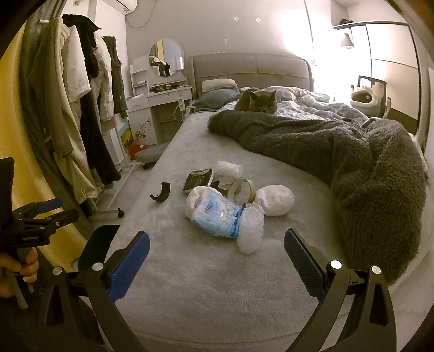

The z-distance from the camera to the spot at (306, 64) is 1502 millimeters.
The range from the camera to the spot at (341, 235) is 197 millimeters.
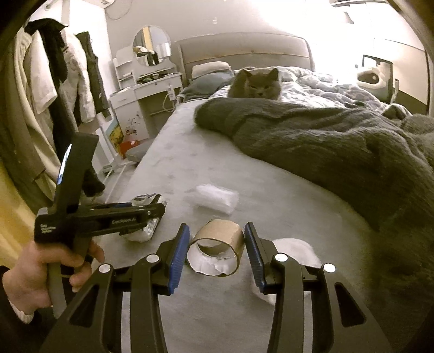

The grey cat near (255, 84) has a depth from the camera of 396 millimeters.
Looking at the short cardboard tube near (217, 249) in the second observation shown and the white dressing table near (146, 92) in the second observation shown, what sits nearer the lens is the short cardboard tube.
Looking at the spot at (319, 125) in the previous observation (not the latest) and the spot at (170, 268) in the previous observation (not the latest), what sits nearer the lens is the spot at (170, 268) in the previous observation (not the latest).
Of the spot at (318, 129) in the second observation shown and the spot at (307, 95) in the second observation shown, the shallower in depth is the spot at (318, 129) in the second observation shown.
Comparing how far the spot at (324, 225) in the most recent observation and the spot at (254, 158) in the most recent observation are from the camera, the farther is the spot at (254, 158) in the most recent observation.
